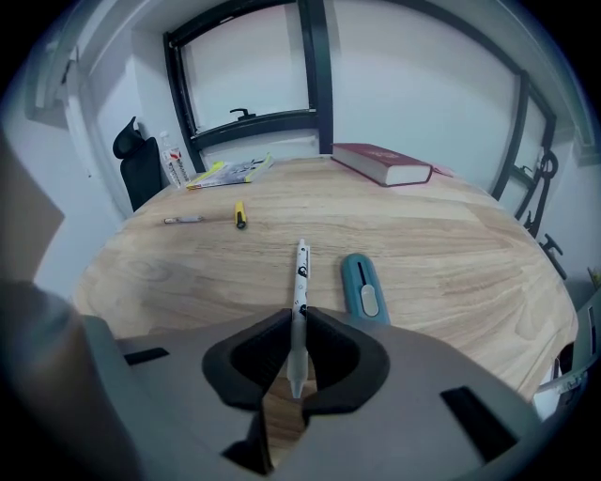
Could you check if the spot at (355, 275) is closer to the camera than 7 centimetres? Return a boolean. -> False
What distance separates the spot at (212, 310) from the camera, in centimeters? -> Roughly 11.7 centimetres.
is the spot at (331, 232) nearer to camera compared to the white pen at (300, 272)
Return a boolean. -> False
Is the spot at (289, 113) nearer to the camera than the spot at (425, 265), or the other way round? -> The spot at (425, 265) is closest.
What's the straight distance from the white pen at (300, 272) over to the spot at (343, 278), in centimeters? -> It comes to 4.2 centimetres.
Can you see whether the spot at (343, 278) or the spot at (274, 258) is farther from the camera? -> The spot at (274, 258) is further.
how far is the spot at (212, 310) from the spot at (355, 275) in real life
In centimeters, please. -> 13.8 centimetres
